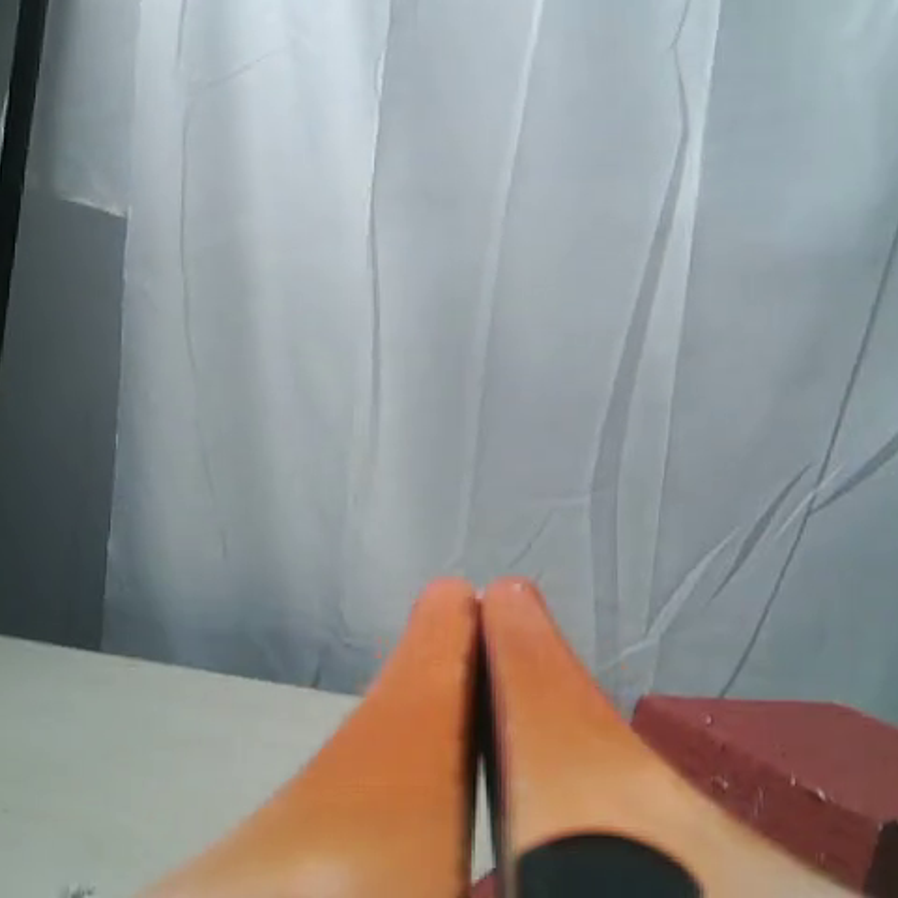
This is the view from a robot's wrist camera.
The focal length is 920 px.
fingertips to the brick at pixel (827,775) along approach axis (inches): 8.6
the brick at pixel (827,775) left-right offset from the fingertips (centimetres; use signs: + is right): 15.3
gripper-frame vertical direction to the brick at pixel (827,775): down
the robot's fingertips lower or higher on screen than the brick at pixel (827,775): higher
